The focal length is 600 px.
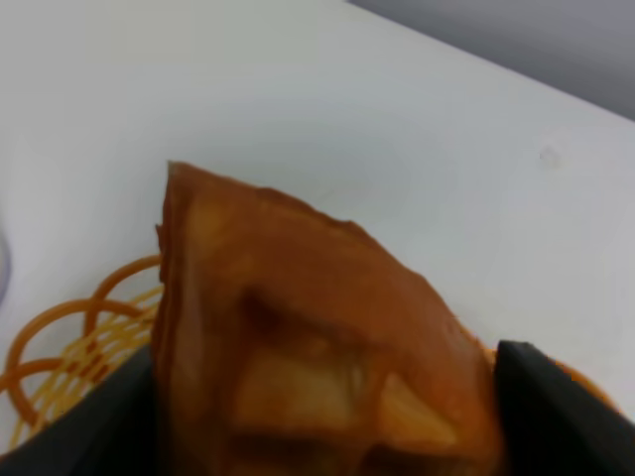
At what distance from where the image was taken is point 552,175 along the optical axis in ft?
0.751

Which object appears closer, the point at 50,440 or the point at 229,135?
the point at 50,440

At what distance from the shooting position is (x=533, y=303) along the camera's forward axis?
0.207 metres

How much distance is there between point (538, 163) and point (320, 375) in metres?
0.173

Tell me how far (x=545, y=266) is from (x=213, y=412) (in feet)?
0.518

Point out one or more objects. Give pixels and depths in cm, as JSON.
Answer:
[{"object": "bakery", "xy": [309, 347], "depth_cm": 8.8}]

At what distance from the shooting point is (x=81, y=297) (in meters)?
0.219

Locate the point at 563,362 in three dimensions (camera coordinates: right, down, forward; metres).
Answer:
(0.078, 0.040, 0.196)

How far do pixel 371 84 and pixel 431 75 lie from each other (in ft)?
0.083

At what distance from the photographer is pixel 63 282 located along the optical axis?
22.2 centimetres

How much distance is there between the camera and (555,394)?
98 millimetres

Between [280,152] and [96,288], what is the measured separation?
88mm

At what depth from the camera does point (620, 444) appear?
8.5 cm

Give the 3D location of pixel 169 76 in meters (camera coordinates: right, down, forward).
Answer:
(-0.066, -0.071, 0.266)

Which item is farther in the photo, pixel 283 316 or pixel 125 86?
pixel 125 86

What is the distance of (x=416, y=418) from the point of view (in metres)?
0.089

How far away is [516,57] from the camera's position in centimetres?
27.1

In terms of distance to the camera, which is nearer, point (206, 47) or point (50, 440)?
point (50, 440)
